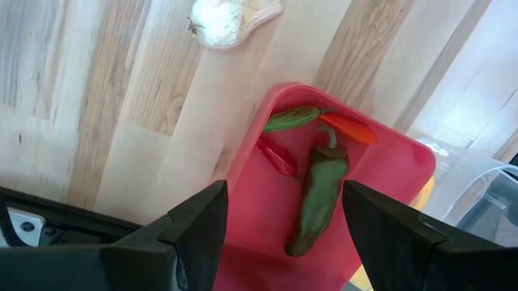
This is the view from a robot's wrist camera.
> What lateral offset do the fingertips have to make up to be aligned with the green pepper @ 328,170? Give it in centimetres.
right 4.3
> How much approach distance remains between the fingertips and the green pepper @ 328,170? Give it in centimetres.
9.5
> What forward advance puts the fingertips level with the red chili pepper @ 279,157? Give it in centimetres.
11.6
